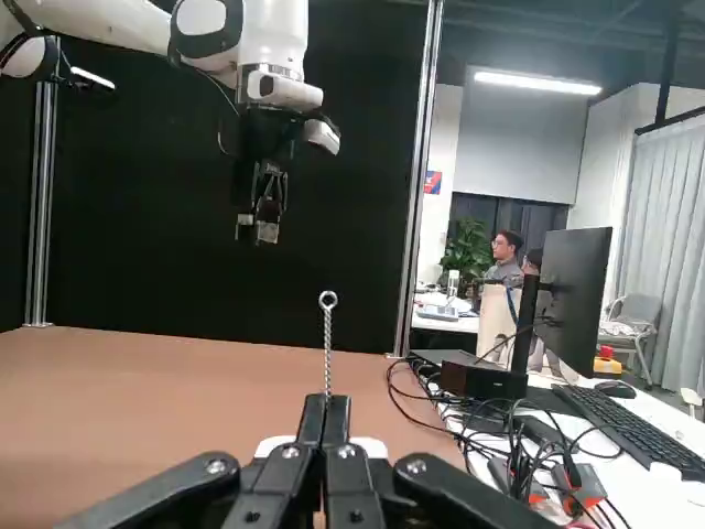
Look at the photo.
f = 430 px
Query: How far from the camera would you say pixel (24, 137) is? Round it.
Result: Maybe 121 cm.
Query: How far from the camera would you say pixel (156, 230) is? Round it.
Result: Maybe 133 cm.
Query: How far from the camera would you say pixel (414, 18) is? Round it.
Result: Maybe 127 cm.
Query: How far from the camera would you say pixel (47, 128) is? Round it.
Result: Maybe 126 cm.
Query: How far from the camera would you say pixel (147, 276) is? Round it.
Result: Maybe 134 cm.
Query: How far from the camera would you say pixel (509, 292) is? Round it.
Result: Maybe 149 cm.
